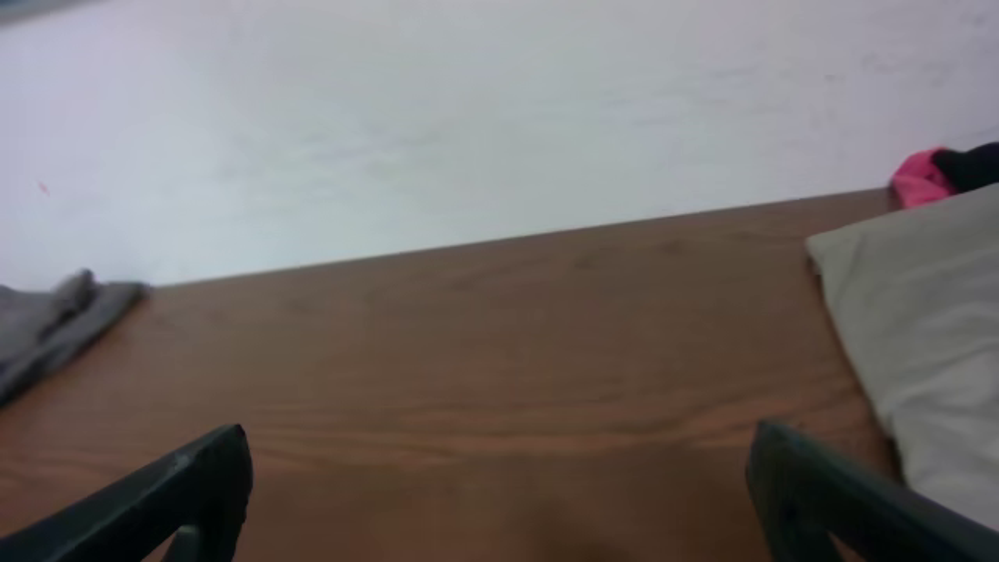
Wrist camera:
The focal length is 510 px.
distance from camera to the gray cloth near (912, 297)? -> about 0.328 m
